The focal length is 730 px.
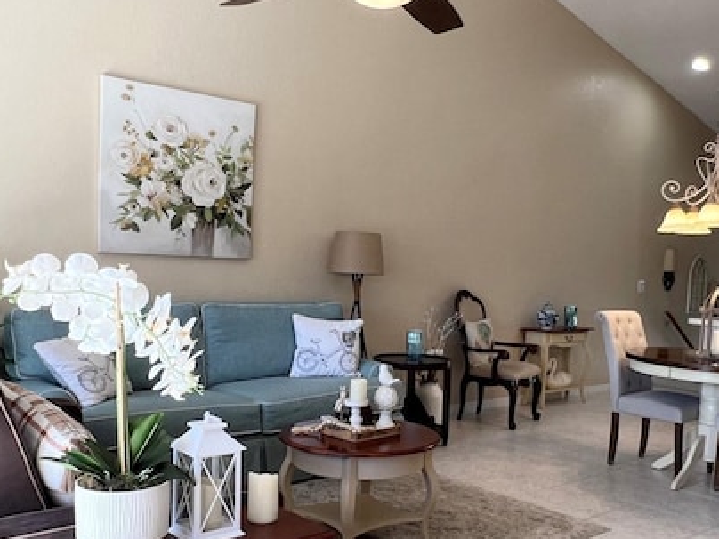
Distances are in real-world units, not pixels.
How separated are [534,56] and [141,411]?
15.5 feet

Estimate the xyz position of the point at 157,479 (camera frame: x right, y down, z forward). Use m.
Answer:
(-0.43, 0.45, 1.57)

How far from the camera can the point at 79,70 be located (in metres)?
4.22

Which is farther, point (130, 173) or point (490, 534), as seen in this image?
point (130, 173)

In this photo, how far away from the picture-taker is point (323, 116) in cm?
525

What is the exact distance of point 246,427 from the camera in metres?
3.84

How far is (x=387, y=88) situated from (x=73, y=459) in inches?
176

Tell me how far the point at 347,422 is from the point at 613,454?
7.30 ft

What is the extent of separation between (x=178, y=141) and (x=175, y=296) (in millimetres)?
954

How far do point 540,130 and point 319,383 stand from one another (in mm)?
3561

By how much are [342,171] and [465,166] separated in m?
1.26

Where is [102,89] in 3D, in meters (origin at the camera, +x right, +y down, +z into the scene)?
(-1.46, -1.02, 4.28)

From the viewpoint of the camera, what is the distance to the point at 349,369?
4533 mm

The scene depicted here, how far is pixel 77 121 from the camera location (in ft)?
13.9

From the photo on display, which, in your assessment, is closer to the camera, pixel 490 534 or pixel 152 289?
pixel 490 534

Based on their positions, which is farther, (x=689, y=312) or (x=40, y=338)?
(x=689, y=312)

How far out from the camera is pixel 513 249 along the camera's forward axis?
653cm

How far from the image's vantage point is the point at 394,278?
570 cm

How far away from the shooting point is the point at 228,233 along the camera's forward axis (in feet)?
15.7

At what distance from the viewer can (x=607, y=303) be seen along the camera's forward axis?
743 cm

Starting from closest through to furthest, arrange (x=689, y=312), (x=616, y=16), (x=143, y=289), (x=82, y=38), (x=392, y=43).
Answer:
(x=143, y=289) < (x=82, y=38) < (x=392, y=43) < (x=616, y=16) < (x=689, y=312)

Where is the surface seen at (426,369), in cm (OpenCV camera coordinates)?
(45, 68, 494)

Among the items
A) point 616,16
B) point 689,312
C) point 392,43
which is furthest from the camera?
point 689,312
